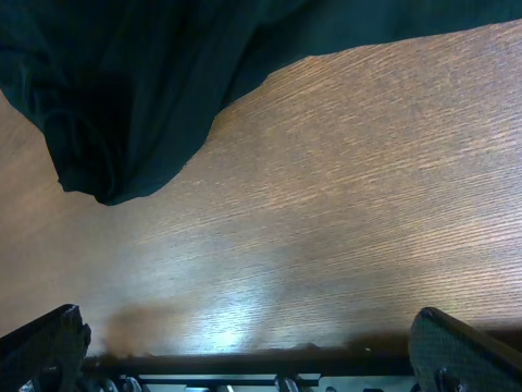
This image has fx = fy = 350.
If the end effector should aim straight at the black garment @ (122, 71), what in-plane move is needed? [cm]
=> left by 11.4 cm, up by 4.1 cm
